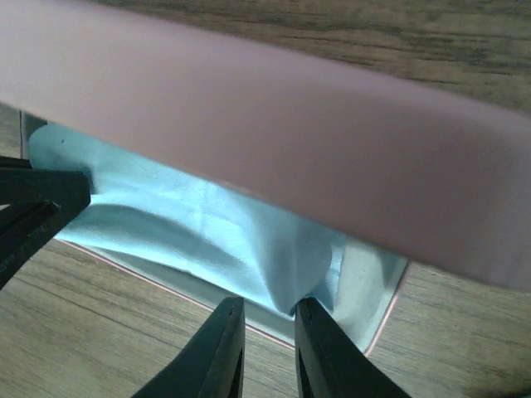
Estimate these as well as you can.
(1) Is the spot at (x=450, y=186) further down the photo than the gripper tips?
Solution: No.
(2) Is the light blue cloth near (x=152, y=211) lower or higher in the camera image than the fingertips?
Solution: Higher.
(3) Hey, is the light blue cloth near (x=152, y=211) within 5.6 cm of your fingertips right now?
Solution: No.
